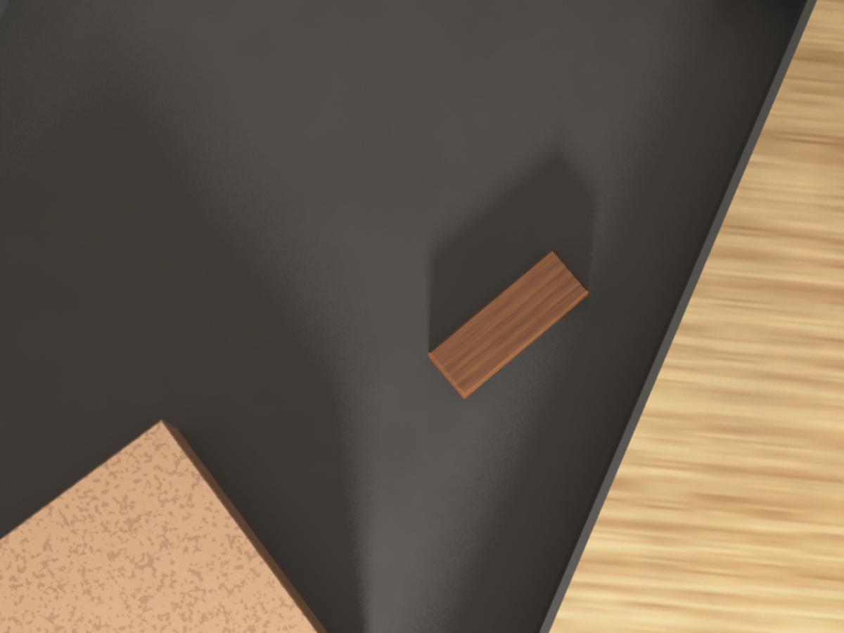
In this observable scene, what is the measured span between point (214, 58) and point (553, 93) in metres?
0.182

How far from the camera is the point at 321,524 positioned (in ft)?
4.772

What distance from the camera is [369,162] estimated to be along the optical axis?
1.474 meters

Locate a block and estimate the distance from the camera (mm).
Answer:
(508, 323), 1439 mm

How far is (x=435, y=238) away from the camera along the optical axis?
4.821 feet

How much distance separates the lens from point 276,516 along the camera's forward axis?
4.775ft

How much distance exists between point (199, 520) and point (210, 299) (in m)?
0.145

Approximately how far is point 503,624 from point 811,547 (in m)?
0.167

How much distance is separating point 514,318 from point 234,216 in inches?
6.33

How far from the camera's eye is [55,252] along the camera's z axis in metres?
1.471

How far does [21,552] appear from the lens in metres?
1.373

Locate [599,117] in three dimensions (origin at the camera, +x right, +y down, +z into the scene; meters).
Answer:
(0.095, -0.106, 1.475)

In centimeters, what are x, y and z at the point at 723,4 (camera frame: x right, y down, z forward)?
(16.1, -16.7, 148.1)

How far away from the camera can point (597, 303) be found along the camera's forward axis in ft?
4.806

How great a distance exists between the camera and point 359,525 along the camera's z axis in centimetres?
145.4
